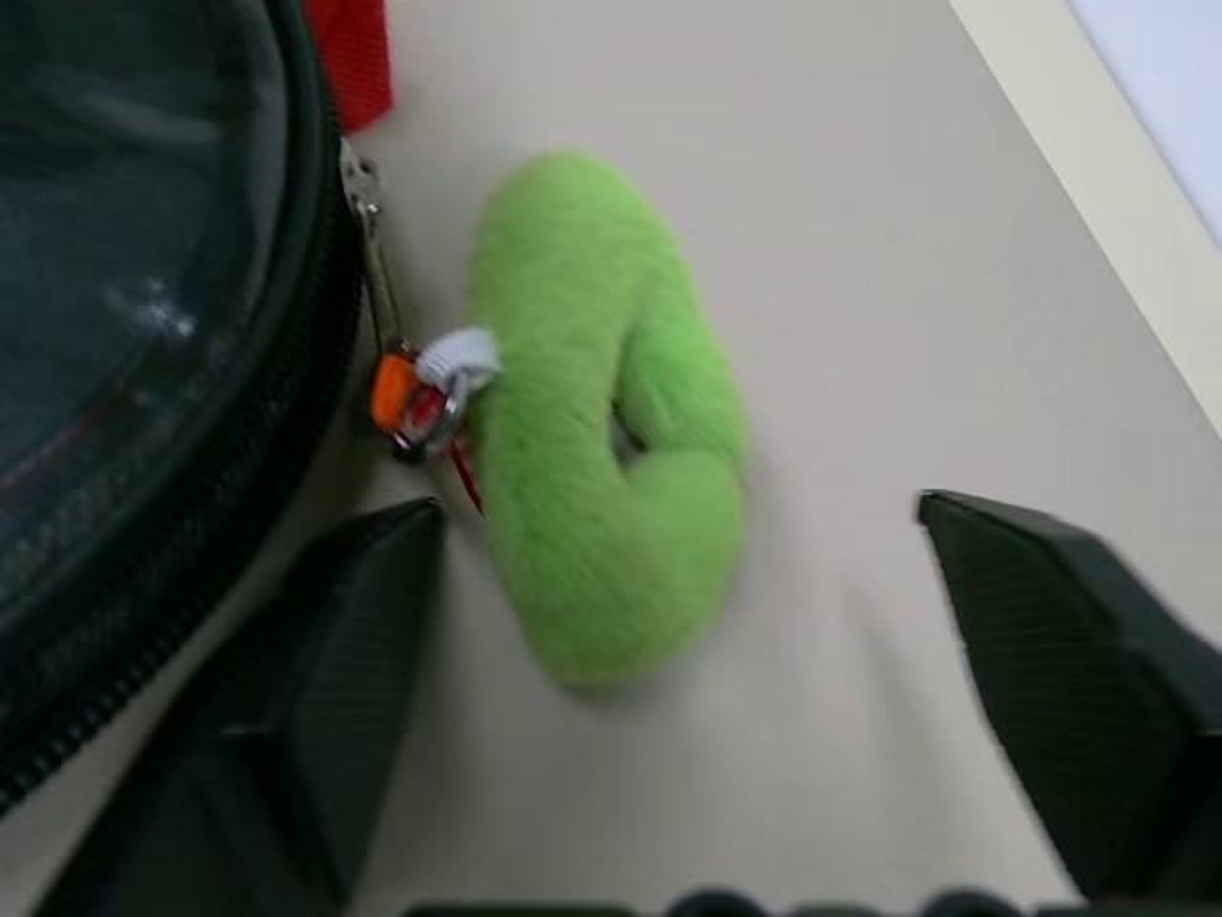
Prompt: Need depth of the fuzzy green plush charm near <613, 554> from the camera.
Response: 9.3cm.

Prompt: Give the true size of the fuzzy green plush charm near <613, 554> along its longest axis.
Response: 7.5cm.

